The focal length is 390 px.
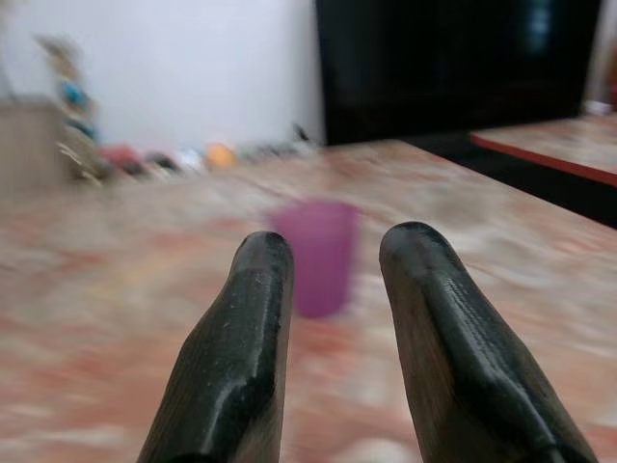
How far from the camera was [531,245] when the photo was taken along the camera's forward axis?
392 millimetres

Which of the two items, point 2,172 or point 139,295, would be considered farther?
point 2,172

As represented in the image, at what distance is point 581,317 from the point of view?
0.29m

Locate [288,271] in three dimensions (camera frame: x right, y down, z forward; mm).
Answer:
(-5, 9, 87)

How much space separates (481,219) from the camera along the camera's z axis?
457 mm

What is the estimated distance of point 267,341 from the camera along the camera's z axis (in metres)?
0.06

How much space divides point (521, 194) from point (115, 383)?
515mm

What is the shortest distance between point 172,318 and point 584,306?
0.33 m

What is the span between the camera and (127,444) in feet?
0.72

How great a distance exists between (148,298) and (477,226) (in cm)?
35.6

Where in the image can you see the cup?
(318, 255)

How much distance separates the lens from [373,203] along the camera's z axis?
0.54 meters

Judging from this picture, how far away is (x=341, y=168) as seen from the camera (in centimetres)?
76.6

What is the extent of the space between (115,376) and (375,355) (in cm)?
18.0

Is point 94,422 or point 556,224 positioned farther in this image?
point 556,224

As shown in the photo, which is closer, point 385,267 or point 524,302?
point 385,267

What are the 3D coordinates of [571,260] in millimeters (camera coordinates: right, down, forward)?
(242, 27, 359)

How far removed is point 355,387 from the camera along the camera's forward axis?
0.795ft
